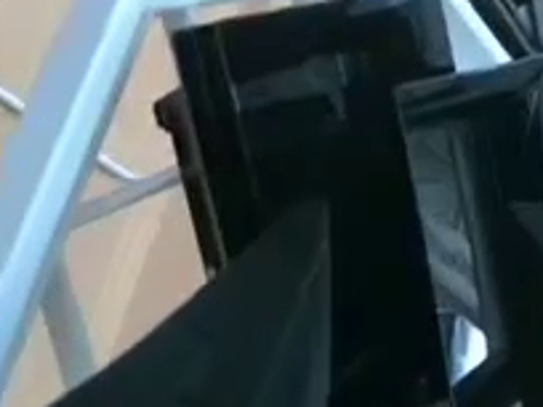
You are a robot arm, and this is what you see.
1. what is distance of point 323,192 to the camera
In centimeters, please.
approx. 11.3 cm
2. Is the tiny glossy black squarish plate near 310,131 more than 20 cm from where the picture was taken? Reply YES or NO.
NO
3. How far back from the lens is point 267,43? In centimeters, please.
approx. 11.1 cm
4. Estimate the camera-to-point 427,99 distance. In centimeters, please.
approx. 11.8 cm
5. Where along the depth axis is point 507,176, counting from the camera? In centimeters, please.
approx. 12.5 cm
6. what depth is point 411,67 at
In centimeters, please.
approx. 12.3 cm
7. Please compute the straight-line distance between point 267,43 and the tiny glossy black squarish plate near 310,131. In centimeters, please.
approx. 1.3 cm
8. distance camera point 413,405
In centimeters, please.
approx. 11.8 cm
